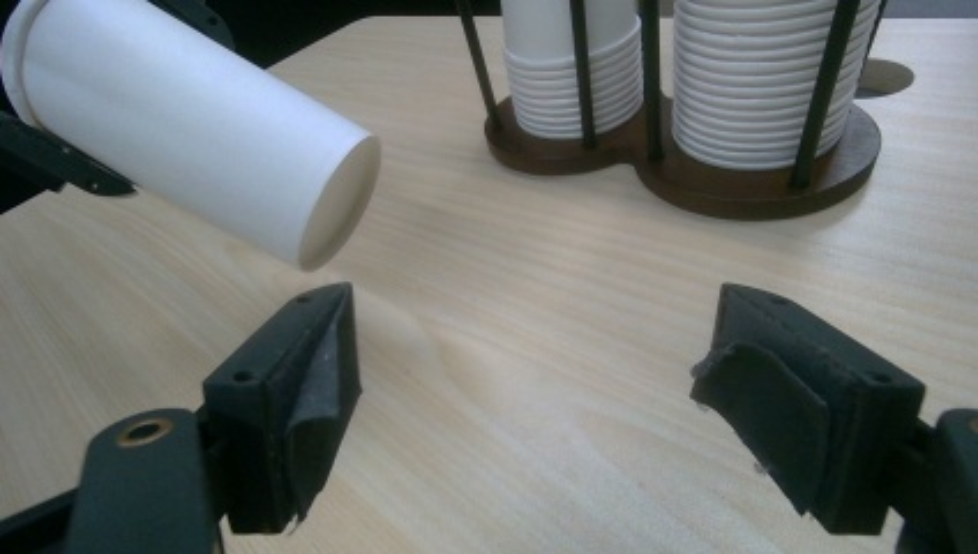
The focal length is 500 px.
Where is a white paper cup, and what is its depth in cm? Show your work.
Location: (121, 79)
Opposite edges: (145, 188), (223, 49)
Span in pixels = sqrt((223 - 145)^2 + (188 - 49)^2) = 159 px
True span ≈ 4.9 cm
Distance from the camera = focal length * true span / span in pixels = 500 * 4.9 / 159 = 15.4 cm
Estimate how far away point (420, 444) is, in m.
0.177
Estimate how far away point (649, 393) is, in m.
0.171
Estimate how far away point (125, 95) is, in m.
0.142
